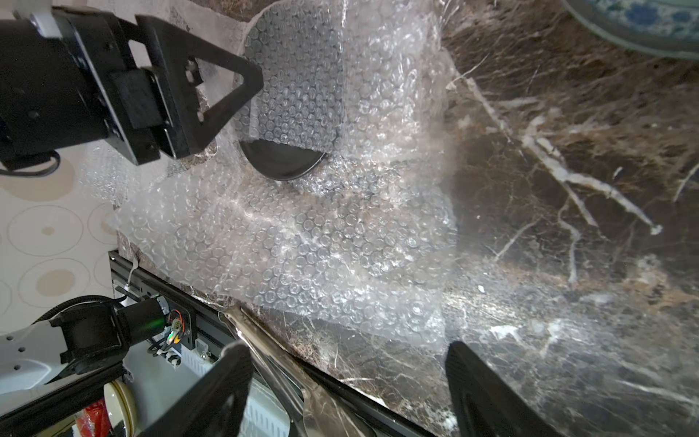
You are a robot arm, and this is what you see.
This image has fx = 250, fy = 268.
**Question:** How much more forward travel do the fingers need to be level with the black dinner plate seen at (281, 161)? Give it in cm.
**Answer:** Around 18.3 cm.

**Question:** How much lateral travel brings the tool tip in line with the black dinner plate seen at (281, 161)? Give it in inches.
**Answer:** 2.7 in left.

